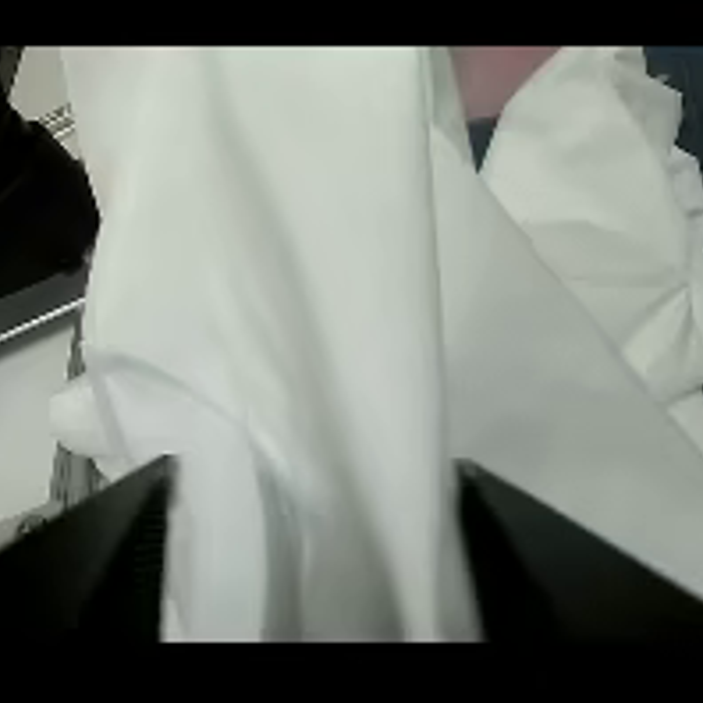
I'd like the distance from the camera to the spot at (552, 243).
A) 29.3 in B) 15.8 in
B
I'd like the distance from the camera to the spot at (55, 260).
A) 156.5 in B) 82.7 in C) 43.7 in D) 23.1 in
D
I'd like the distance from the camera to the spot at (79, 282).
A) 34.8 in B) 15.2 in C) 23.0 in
C
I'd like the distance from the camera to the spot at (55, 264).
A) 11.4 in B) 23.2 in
B
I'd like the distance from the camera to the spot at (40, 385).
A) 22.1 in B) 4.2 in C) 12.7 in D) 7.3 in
A
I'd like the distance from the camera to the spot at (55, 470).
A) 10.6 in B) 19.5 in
B
